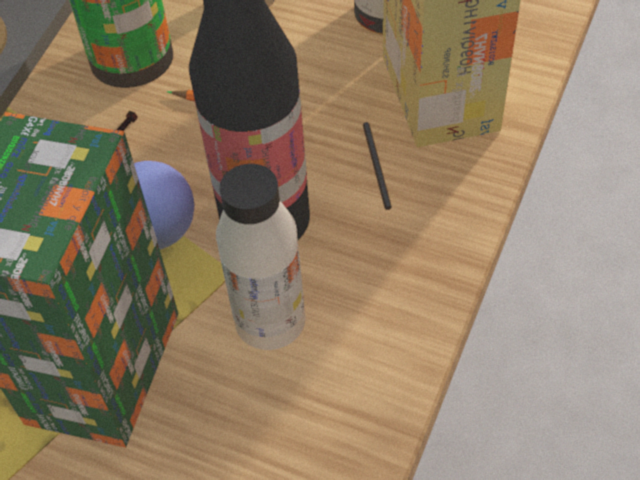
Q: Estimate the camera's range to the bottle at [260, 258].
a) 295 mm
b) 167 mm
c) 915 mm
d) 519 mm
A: d
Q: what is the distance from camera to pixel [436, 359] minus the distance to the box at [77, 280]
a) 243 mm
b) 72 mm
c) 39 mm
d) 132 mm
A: d
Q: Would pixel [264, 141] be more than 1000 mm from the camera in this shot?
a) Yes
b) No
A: b
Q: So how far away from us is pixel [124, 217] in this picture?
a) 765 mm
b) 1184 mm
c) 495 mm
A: c
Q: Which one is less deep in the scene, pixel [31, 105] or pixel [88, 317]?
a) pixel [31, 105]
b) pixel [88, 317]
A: b
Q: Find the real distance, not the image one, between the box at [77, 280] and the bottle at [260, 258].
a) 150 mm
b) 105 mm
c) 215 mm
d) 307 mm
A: b
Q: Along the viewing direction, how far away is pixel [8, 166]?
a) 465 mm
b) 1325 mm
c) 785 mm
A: a
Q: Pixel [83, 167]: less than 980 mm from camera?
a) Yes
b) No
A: a
